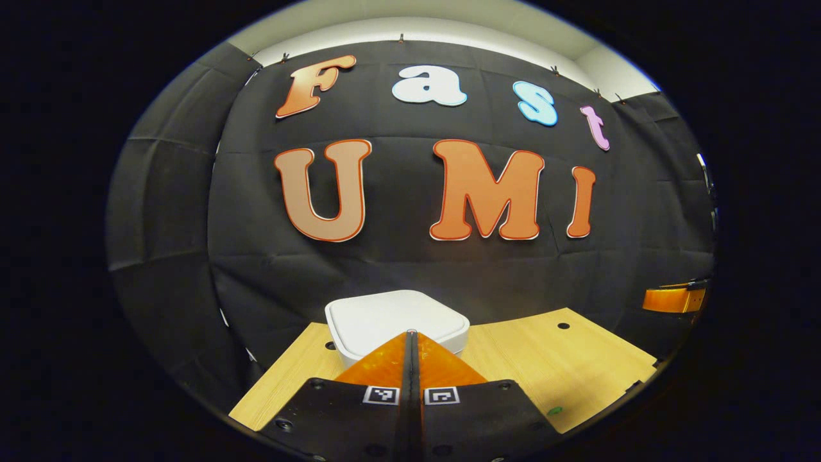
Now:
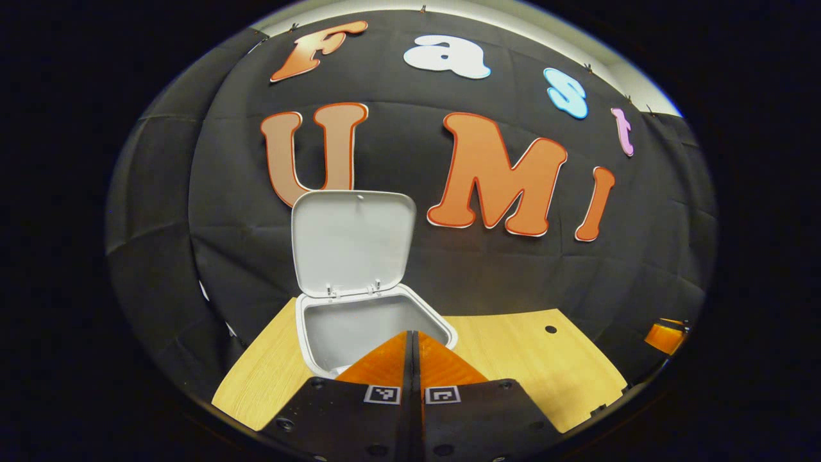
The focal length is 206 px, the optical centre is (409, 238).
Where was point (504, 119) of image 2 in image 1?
[483, 139]
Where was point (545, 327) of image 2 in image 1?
[558, 325]
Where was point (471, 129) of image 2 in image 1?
[457, 153]
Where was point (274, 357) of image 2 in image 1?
[299, 375]
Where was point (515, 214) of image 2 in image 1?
[506, 222]
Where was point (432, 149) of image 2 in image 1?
[427, 173]
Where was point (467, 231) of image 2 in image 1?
[467, 242]
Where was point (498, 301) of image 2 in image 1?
[507, 305]
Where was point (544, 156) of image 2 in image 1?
[523, 167]
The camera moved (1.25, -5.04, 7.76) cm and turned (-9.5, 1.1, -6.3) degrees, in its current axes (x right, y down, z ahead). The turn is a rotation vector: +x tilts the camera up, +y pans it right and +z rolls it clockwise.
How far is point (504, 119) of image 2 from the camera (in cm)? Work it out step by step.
Same point in image 1: (483, 139)
Lens distortion: too large to triangulate
Depth ≈ 44.5 cm
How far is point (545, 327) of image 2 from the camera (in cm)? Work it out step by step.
Same point in image 1: (558, 325)
Lens distortion: too large to triangulate
Depth ≈ 68.2 cm
